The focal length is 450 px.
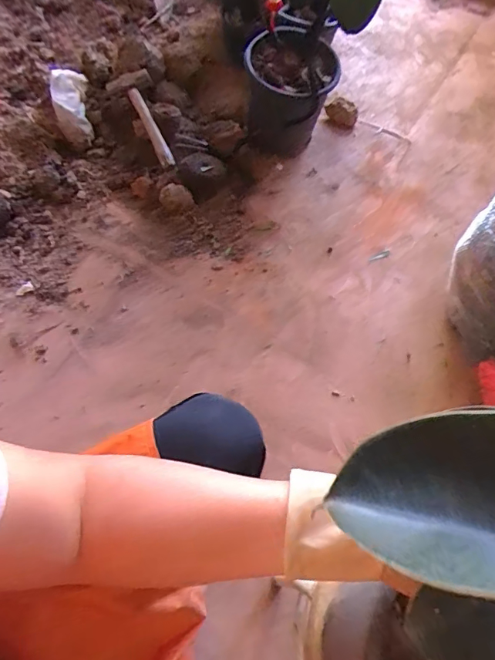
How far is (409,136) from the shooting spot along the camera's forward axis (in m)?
1.321

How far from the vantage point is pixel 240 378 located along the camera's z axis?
39.13 inches

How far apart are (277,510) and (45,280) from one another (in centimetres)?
97.2

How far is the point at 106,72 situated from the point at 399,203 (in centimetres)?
91.9

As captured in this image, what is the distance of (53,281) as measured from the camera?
1107 millimetres

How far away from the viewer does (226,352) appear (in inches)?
40.32

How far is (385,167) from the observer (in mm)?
1296

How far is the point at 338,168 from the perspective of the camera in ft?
4.314

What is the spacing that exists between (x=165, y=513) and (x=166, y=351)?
0.685 meters

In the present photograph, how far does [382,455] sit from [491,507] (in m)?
0.038

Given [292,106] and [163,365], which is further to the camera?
[292,106]

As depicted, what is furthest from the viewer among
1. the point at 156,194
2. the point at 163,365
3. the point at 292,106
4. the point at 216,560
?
the point at 156,194

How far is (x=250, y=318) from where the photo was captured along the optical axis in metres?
1.069

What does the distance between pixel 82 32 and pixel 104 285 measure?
2.913ft

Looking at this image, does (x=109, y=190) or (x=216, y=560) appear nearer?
(x=216, y=560)

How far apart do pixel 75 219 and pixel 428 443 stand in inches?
47.89

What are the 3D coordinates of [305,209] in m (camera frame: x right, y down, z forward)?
(0.161, -0.334, 1.250)

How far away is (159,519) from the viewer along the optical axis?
33.6 centimetres

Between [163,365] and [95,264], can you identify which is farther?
[95,264]

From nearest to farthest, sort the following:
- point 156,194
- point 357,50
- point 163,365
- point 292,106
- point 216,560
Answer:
1. point 216,560
2. point 163,365
3. point 292,106
4. point 156,194
5. point 357,50

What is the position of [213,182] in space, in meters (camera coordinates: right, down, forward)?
(-0.090, -0.396, 1.211)

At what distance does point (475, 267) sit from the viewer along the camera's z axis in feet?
3.013

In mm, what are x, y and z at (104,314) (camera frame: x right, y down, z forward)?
(-334, -35, 1055)
